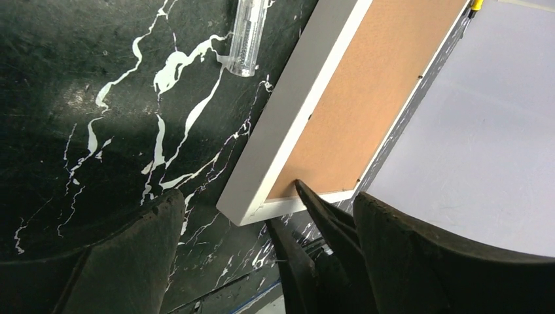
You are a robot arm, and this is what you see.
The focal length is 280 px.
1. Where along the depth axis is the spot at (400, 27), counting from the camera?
11.5in
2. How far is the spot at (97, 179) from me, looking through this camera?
4.8in
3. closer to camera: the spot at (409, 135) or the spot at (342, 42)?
The spot at (342, 42)
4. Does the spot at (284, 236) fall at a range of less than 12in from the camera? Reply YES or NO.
YES
